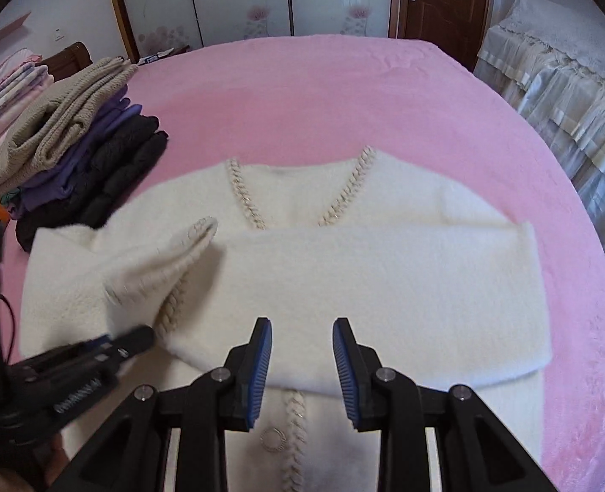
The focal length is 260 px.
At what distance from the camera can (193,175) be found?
0.33 m

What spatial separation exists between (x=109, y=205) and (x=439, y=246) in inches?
17.43

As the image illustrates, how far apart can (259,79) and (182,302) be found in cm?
60.2

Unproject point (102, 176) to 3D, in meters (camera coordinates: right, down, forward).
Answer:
(-0.294, -0.106, 0.288)

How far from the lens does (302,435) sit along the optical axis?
0.17 meters

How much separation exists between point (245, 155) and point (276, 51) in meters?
0.72

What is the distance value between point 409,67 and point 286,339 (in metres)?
0.83

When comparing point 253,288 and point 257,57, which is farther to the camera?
point 257,57

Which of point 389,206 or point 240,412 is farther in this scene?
point 389,206

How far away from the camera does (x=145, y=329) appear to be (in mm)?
169

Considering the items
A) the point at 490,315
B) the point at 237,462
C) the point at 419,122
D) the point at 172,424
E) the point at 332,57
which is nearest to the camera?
the point at 172,424

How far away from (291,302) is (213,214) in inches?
5.83

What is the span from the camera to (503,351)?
0.18 m

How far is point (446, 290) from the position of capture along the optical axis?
226 mm

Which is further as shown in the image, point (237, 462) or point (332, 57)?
point (332, 57)

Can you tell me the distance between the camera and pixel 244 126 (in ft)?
1.38

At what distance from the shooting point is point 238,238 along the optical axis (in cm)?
26.6

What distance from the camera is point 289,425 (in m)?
0.17

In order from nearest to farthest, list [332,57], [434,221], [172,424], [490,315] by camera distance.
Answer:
[172,424] < [490,315] < [434,221] < [332,57]

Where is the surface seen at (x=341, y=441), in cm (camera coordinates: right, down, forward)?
(3.1, 15.5, 16.1)

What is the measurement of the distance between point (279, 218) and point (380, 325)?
0.518ft

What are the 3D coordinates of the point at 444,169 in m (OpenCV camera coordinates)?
(0.207, -0.114, 0.327)

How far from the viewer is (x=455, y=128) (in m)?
0.39
